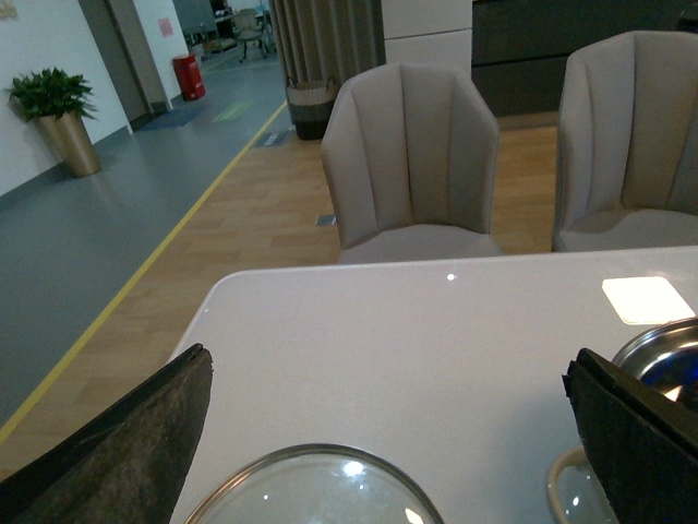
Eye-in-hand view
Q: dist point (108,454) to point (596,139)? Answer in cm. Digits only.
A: 136.9
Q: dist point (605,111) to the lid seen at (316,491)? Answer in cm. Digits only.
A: 122.3
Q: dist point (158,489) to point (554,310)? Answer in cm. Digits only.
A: 56.2
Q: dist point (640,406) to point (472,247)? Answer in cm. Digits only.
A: 119.7
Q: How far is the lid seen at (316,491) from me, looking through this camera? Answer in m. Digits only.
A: 0.388
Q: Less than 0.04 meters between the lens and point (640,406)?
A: No
